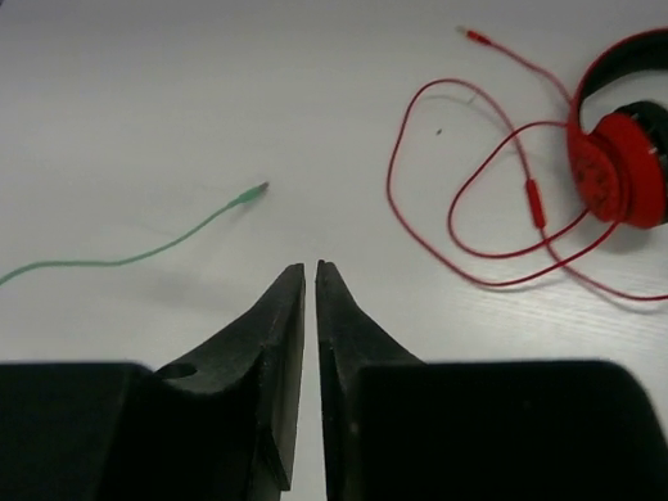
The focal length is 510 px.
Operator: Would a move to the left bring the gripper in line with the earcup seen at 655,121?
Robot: no
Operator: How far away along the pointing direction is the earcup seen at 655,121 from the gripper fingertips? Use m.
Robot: 0.18m
